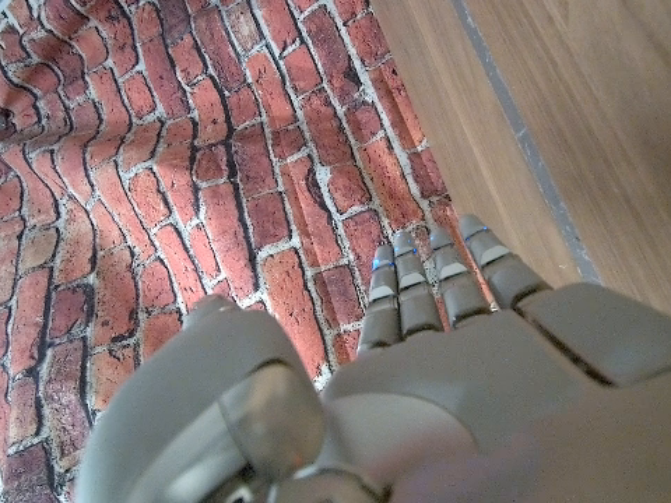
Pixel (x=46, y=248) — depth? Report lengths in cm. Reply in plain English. It's roughly 67.5 centimeters from the lens.
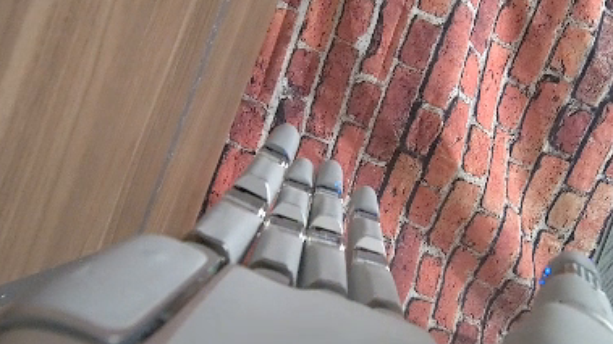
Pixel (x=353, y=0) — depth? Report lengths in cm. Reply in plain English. It's roughly 73.6 centimeters from the lens.
